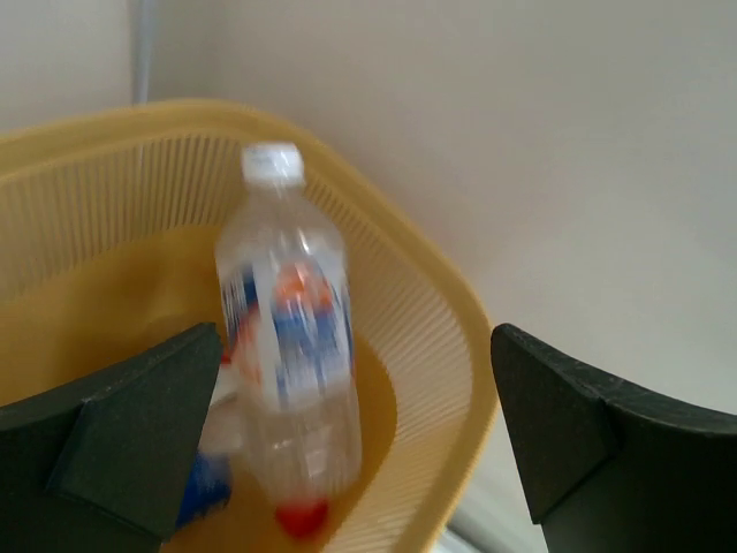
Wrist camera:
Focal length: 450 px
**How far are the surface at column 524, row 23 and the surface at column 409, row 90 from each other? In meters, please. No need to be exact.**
About 0.06 meters, straight-line.

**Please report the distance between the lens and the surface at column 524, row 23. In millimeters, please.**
Roughly 212 millimeters.

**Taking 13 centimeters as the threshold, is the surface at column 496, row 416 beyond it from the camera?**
yes

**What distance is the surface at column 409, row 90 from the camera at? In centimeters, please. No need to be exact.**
The camera is 24 centimeters from the surface at column 409, row 90.

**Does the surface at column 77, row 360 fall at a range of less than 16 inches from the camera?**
yes

